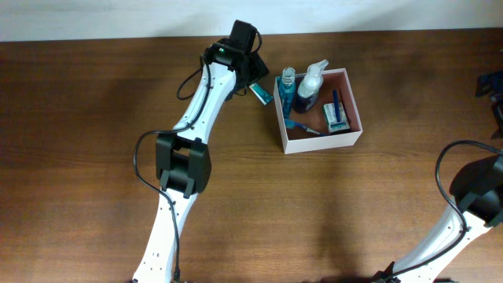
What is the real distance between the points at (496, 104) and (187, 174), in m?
0.62
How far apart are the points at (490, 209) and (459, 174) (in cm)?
7.4
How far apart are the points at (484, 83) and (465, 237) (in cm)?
34.1
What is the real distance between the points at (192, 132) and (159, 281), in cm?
28.9
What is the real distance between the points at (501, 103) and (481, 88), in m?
0.08
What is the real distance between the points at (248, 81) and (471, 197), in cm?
54.4
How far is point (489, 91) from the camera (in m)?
0.79
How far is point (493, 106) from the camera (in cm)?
71.6
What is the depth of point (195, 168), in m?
0.64
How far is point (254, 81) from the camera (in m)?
0.91
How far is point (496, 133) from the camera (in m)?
0.73
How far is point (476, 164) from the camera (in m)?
0.57
